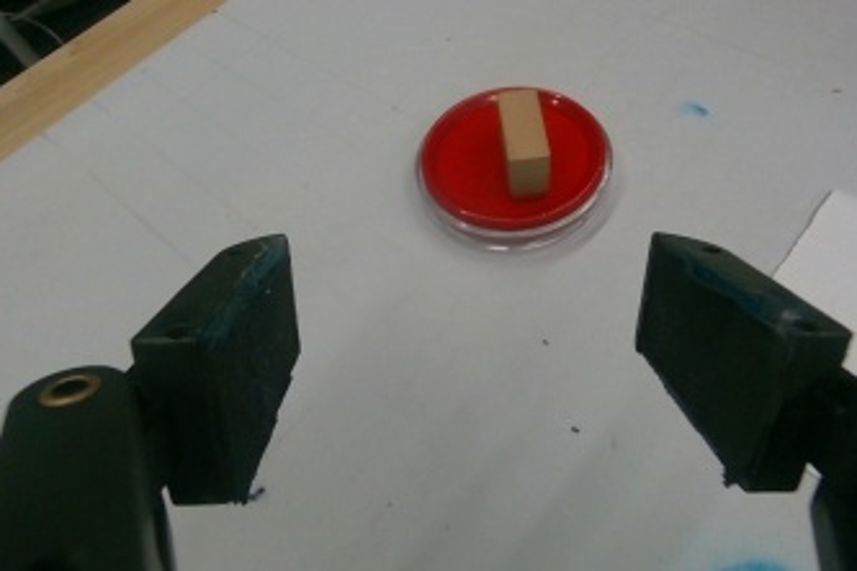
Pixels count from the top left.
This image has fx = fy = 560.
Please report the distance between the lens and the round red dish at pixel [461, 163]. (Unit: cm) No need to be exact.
About 23 centimeters
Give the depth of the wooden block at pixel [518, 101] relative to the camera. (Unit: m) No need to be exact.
About 0.21 meters
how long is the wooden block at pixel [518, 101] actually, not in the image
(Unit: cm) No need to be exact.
About 4 centimeters
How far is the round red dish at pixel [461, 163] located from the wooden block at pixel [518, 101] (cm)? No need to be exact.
About 3 centimeters
